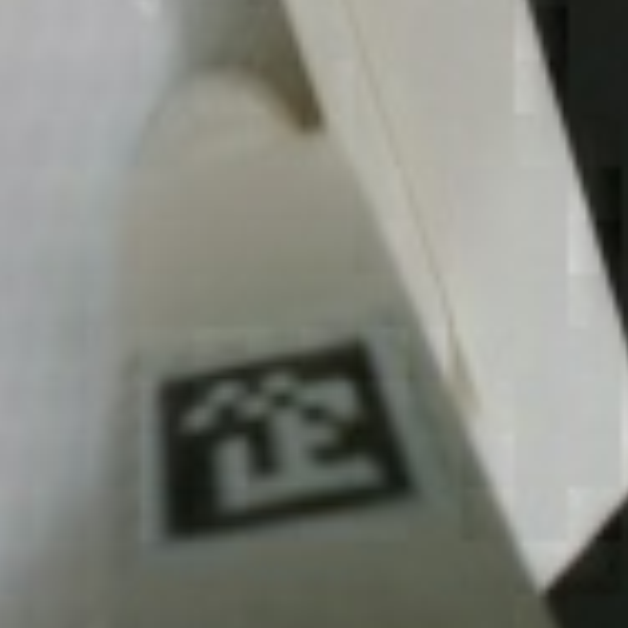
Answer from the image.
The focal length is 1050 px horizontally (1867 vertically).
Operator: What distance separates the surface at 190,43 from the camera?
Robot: About 166 mm
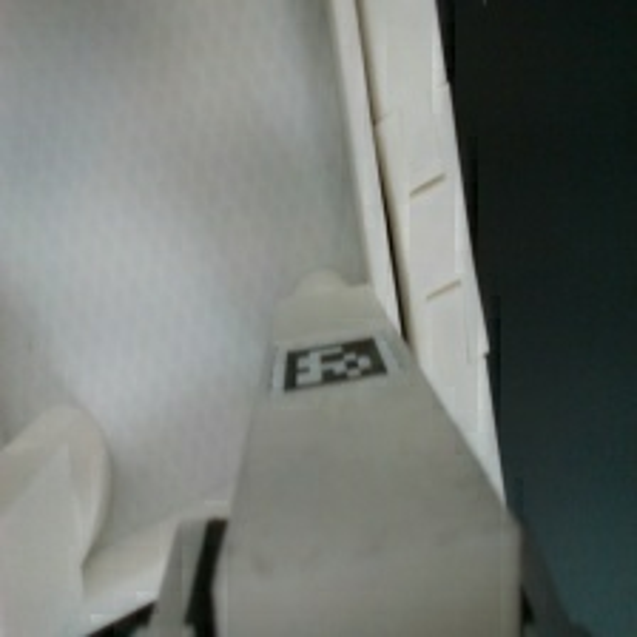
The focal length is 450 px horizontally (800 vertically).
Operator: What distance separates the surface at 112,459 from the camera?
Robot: About 177 mm
